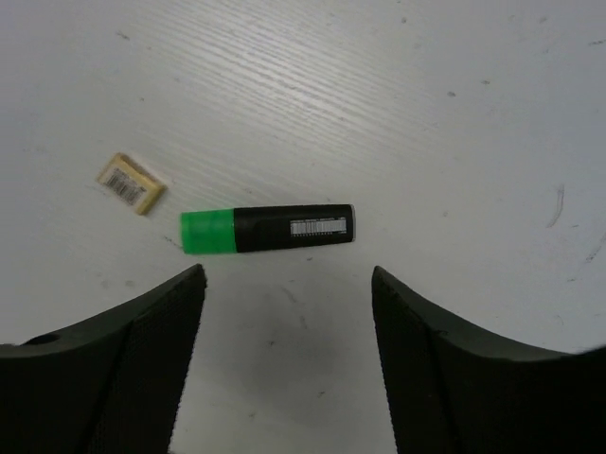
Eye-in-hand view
(1) Along the gripper's pointing direction, would the green highlighter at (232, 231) lie beyond a 4 cm advance? Answer yes or no.
Solution: yes
(2) hmm, the green highlighter... left of my hand or right?
Solution: left
